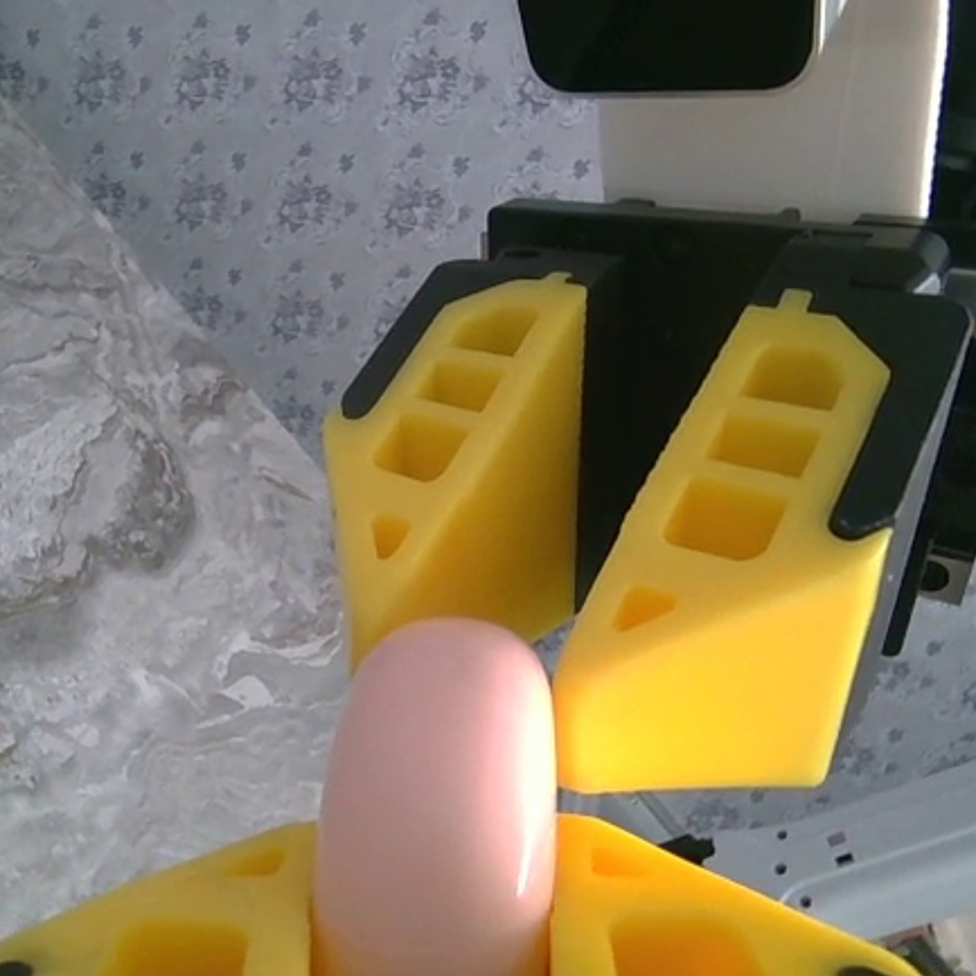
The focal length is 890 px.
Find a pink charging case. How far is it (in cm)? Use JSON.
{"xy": [440, 832], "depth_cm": 6.7}
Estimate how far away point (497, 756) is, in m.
0.070
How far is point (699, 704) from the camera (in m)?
0.085
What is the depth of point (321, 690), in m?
0.539
